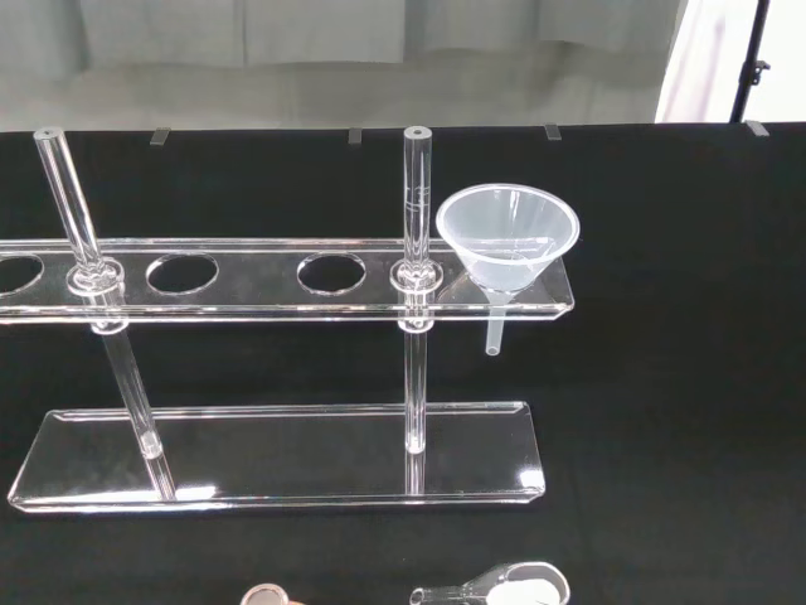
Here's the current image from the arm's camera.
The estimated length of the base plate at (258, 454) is 407 mm.
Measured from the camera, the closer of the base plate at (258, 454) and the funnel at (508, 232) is the funnel.
